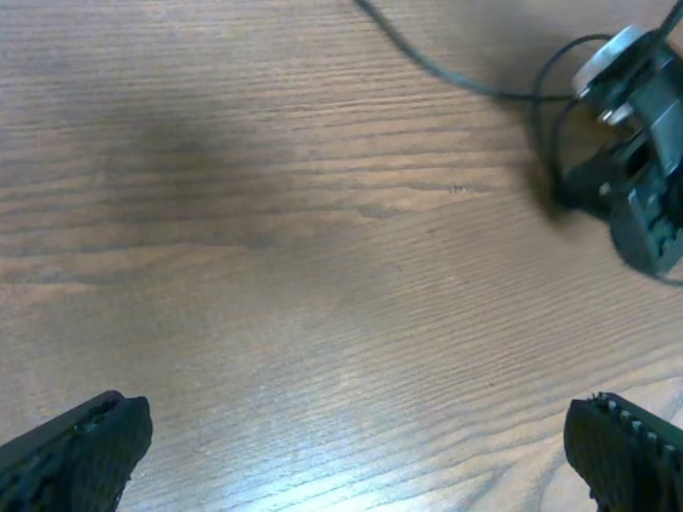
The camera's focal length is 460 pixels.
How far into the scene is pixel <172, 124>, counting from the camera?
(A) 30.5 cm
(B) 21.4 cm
(A) 30.5 cm
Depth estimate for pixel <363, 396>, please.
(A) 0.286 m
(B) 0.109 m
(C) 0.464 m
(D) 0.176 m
(A) 0.286 m
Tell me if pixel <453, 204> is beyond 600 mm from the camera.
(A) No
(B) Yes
(A) No
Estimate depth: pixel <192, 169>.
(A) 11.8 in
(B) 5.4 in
(A) 11.8 in
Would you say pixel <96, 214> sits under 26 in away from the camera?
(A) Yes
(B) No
(A) Yes
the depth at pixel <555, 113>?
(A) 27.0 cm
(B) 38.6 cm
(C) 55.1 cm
(B) 38.6 cm
